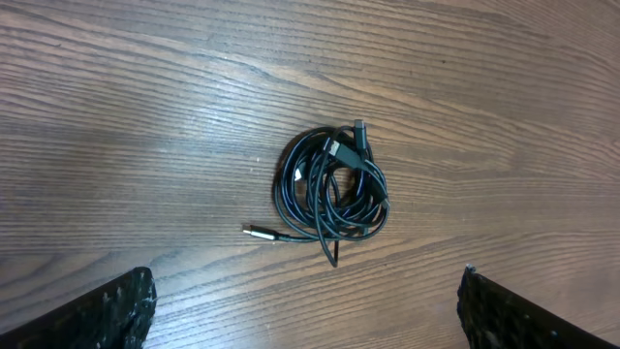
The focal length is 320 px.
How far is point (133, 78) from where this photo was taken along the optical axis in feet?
0.754

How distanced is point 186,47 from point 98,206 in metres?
0.137

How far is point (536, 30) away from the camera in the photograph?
42.1 centimetres

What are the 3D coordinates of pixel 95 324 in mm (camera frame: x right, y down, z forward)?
(-48, 33, 69)

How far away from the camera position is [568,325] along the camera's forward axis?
2.47 inches

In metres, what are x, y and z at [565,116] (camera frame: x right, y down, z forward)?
(0.389, -0.089, 0.476)

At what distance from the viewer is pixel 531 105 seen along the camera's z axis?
0.436m

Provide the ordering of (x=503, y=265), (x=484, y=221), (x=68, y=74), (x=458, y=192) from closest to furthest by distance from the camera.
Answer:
(x=68, y=74)
(x=458, y=192)
(x=484, y=221)
(x=503, y=265)

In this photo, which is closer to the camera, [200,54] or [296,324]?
[200,54]

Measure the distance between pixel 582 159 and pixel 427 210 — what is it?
34.6 cm

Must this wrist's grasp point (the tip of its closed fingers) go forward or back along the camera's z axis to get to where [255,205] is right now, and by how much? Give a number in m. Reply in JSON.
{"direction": "forward", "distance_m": 0.188}

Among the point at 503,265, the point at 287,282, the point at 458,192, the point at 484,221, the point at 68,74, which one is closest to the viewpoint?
the point at 68,74

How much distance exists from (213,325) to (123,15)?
0.259 metres

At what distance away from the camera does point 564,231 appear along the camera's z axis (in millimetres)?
519

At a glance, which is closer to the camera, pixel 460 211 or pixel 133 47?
pixel 133 47

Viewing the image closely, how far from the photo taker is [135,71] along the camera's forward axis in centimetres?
23.0

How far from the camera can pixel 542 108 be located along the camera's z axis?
44.8 centimetres

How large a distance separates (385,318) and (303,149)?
232 millimetres

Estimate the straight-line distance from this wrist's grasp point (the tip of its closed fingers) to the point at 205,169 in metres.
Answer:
0.190

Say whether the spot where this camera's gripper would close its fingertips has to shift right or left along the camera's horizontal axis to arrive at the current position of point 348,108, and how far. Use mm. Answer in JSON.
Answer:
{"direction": "right", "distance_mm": 38}

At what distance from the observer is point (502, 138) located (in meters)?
0.419

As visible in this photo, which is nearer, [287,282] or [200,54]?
[200,54]

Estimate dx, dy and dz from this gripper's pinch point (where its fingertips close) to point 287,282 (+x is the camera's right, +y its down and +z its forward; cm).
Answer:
(-2.2, 7.1, 21.2)

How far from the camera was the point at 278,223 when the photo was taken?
0.970 ft

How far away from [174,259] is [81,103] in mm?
135

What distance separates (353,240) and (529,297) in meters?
0.391

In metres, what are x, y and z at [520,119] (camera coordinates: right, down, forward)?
(0.289, -0.076, 0.431)
